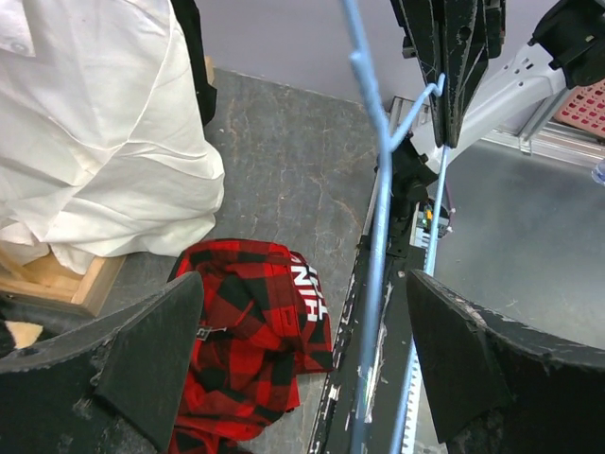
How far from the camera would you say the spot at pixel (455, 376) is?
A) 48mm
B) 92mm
B
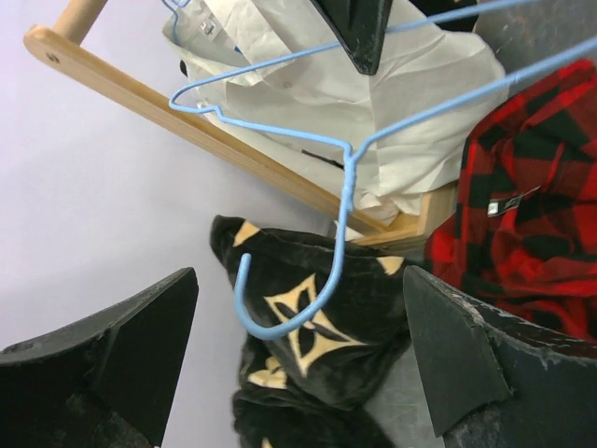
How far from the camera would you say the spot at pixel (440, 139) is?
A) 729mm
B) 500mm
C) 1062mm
B
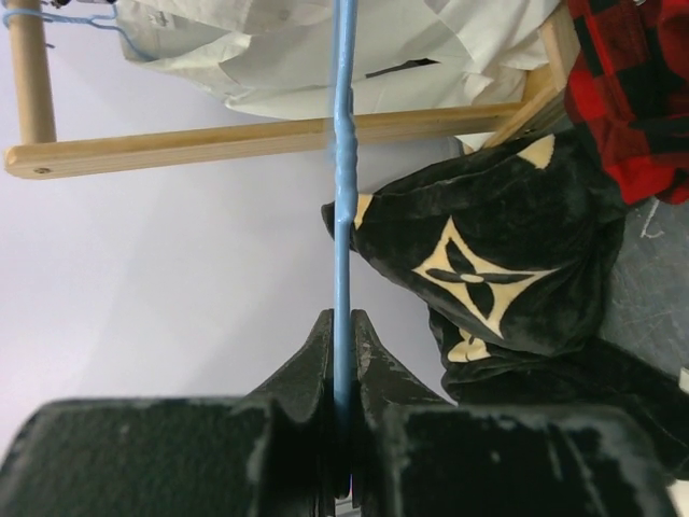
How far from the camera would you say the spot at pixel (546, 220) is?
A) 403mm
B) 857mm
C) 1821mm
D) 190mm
A
